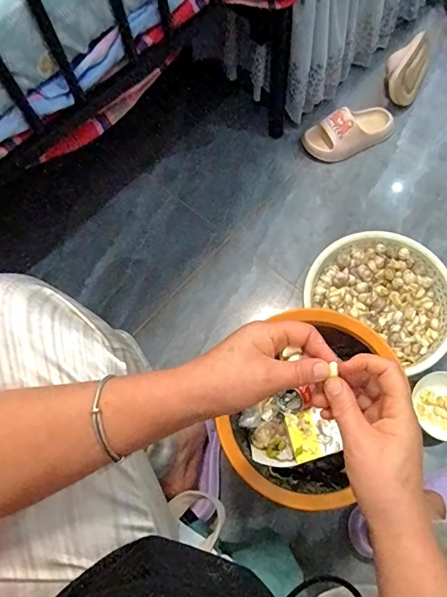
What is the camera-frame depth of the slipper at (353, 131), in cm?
105.0
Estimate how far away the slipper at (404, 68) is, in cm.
111.4
